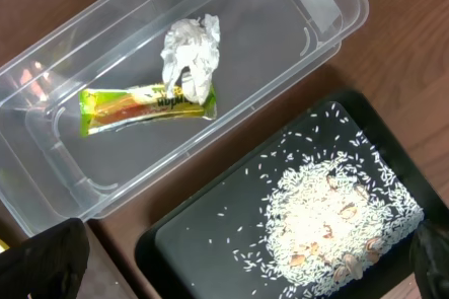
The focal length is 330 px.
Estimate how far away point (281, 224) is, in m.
0.35
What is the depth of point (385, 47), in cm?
36.0
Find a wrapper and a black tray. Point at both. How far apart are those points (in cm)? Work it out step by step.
Wrapper: at (148, 104), depth ≈ 32.5 cm
Black tray: at (198, 262), depth ≈ 34.7 cm
Offset in the image plane ≈ 17.1 cm
Depth offset = 34.7 - 32.5 = 2.2 cm
Straight-line distance = √(offset in the image plane² + depth offset²) = √(17.1² + 2.2²) = 17.2 cm
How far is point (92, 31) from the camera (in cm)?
27.4
